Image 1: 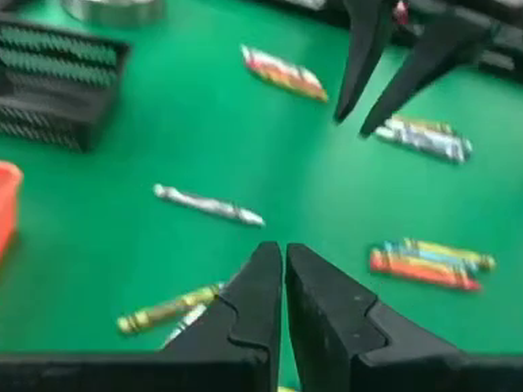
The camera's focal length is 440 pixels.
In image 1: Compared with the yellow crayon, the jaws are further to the right in the image.
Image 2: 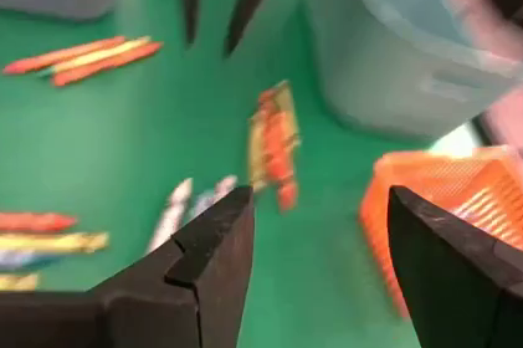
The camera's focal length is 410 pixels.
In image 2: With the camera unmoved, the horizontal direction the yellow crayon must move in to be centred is right.
